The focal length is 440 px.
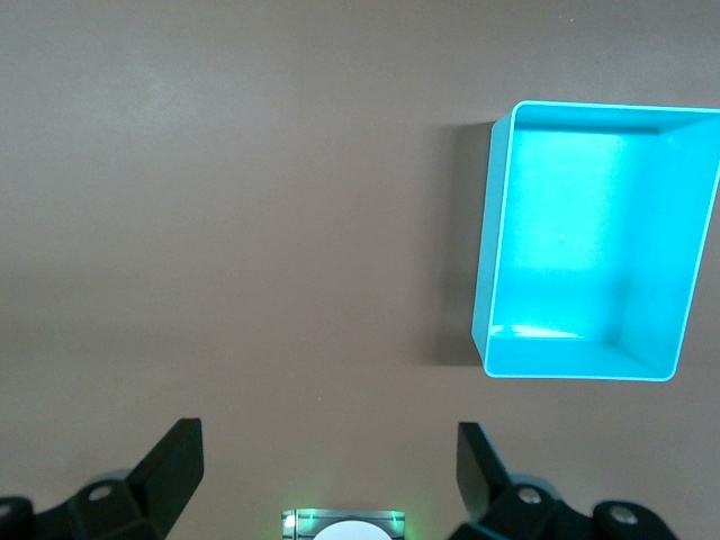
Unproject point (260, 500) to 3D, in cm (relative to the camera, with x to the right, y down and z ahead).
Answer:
(-16.6, 36.9, 69.9)

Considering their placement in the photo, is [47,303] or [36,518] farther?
[47,303]

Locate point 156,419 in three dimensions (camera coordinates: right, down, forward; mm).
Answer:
(-314, 225, 660)

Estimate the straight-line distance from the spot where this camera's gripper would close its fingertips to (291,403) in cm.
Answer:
52.1

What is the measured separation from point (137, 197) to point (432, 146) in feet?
1.305

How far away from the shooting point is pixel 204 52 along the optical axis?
538 millimetres

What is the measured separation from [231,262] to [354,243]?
174 millimetres

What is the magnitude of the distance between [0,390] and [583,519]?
0.813m

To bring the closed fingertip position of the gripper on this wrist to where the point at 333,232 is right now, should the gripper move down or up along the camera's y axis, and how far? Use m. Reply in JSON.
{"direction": "up", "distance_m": 0.114}

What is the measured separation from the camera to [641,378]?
0.545 m

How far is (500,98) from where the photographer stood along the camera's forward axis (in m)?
0.557

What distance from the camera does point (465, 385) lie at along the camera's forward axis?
2.148 ft

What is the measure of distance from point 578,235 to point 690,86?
0.230 metres

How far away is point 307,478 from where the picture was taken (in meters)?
0.690

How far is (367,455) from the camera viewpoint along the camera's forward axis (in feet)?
2.234

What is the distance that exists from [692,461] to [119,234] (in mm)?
938

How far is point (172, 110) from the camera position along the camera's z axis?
1.816ft

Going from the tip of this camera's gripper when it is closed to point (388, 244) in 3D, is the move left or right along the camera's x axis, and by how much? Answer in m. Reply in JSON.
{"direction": "right", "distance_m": 0.046}

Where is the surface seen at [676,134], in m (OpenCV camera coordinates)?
(0.399, -0.175, 0.547)

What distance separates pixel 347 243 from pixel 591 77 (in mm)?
381

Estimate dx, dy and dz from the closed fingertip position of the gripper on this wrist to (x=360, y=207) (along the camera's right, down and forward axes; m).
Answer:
(0.008, -0.146, 0.424)

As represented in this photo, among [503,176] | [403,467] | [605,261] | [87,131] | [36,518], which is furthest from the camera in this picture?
[403,467]

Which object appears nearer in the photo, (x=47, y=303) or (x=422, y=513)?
(x=47, y=303)

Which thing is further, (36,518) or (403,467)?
(403,467)

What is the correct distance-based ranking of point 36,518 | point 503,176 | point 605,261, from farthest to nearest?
point 605,261
point 503,176
point 36,518

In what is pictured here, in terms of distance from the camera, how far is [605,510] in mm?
97

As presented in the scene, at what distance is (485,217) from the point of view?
0.588m
